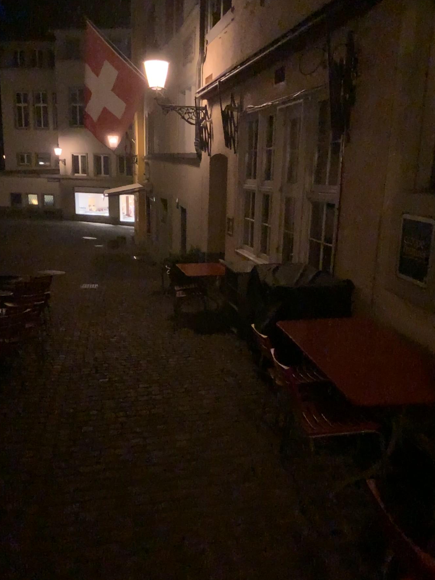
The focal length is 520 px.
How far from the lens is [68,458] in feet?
11.0

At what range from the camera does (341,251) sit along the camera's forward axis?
15.7 feet

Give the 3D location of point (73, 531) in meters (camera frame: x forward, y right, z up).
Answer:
(2.58, -0.72, -1.20)

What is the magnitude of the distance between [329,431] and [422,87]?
7.55 feet

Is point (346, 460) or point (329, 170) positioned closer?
point (346, 460)

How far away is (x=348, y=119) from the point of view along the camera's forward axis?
4471mm

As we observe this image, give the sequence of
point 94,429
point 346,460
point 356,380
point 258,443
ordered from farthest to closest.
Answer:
point 94,429
point 258,443
point 346,460
point 356,380

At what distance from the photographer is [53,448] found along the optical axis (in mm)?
3484

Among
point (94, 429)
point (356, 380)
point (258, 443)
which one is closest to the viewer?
point (356, 380)

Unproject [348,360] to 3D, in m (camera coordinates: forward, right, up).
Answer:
(3.06, 0.77, -0.42)

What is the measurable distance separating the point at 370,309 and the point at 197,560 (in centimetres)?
257

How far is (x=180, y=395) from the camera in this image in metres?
4.51

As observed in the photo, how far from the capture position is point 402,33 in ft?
11.8

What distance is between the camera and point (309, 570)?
228 centimetres

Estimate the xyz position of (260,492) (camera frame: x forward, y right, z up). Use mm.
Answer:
(2915, 243, -1136)

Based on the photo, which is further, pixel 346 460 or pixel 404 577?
pixel 346 460

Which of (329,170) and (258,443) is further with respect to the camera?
(329,170)

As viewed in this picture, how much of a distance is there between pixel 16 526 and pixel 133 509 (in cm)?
59

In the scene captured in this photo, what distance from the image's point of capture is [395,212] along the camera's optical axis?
12.2ft

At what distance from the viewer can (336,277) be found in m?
4.86

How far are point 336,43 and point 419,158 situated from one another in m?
1.70

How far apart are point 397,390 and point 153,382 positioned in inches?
104

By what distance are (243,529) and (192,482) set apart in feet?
1.75
